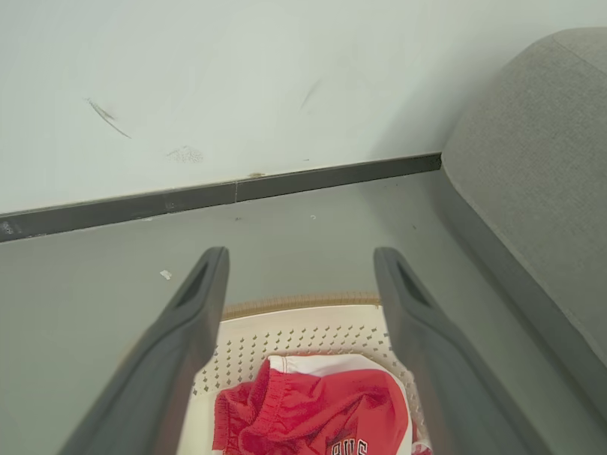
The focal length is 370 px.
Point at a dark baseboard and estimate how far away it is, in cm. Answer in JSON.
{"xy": [184, 202], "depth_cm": 54.1}
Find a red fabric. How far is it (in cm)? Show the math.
Pixel: (294, 417)
Edge pixels: (215, 423), (407, 423)
Span in the image = 407 - 215 = 192 px
Physical span ~ 17.6 cm
Depth = focal length * physical span / span in the image = 370 * 17.6 / 192 = 33.9 cm
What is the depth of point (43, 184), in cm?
43.7
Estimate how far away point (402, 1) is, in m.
0.429
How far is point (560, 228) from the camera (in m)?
0.398
